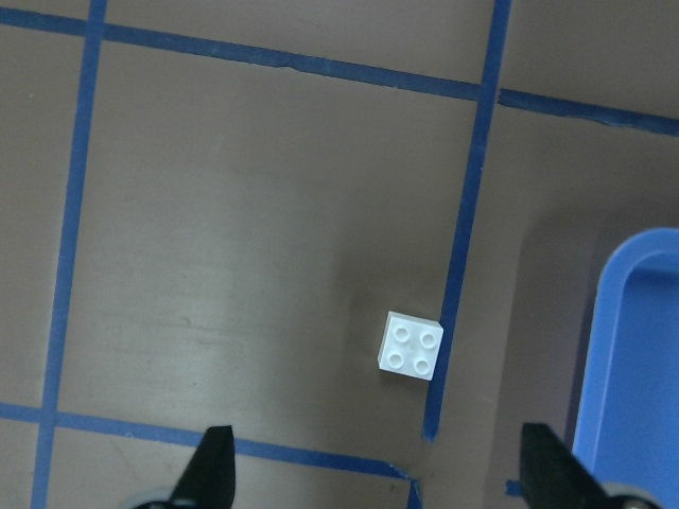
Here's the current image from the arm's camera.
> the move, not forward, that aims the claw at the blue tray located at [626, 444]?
Go 16.8 centimeters to the right and 8.0 centimeters down.
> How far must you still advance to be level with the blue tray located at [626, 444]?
Roughly 14.6 centimeters.
